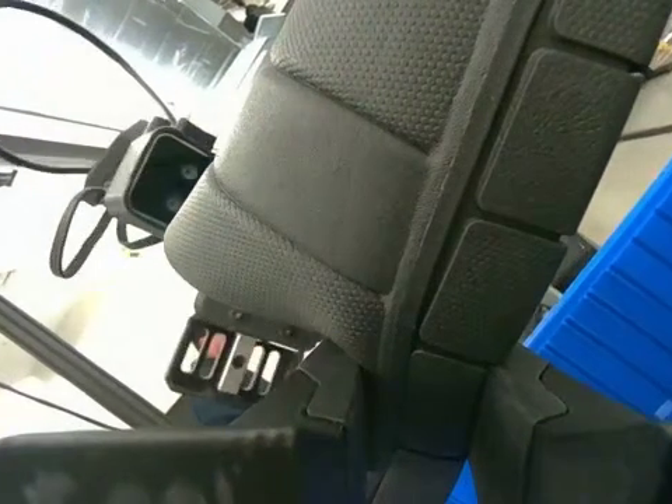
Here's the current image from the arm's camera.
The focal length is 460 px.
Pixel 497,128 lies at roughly 6.8 cm from the camera.
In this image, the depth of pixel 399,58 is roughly 7.4 cm.
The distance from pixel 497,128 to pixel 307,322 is 5.0 cm.
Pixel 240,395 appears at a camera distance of 21.5 cm.
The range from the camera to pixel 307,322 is 9.0 cm.
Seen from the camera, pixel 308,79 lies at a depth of 8.1 cm.
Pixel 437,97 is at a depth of 7.1 cm.
